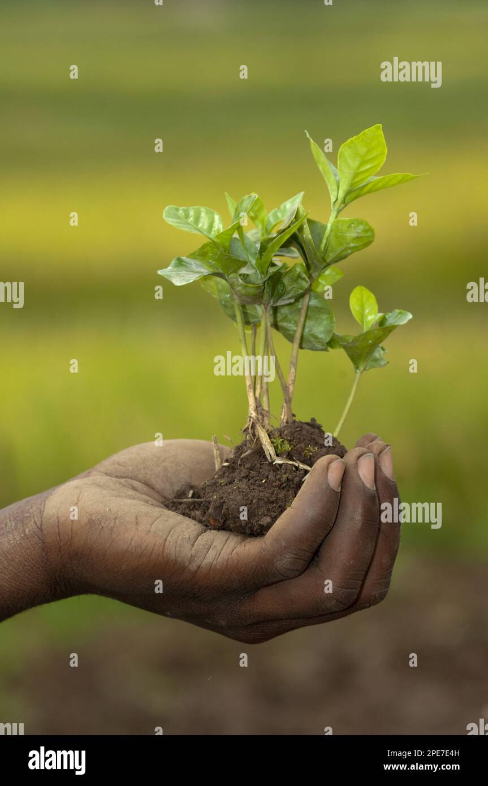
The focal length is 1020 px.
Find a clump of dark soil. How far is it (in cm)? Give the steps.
Position in the image: (257, 481)
Edges: (194, 519), (331, 435)
Size in the image = sqrt((331 - 194)^2 + (519 - 435)^2) = 161 px
Actual size ≈ 6.9 cm
Distance = focal length * actual size / size in the image = 1020 * 6.9 / 161 = 43.7 cm
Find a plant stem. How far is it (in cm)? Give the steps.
Position in the image: (296, 353)
Edges: (283, 422), (310, 290)
Size in the image = sqrt((310 - 283)^2 + (422 - 290)^2) = 135 px
Actual size ≈ 6.2 cm
Distance = focal length * actual size / size in the image = 1020 * 6.2 / 135 = 46.8 cm
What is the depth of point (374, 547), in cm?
41.8
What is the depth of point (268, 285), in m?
0.457
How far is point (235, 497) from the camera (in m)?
0.429
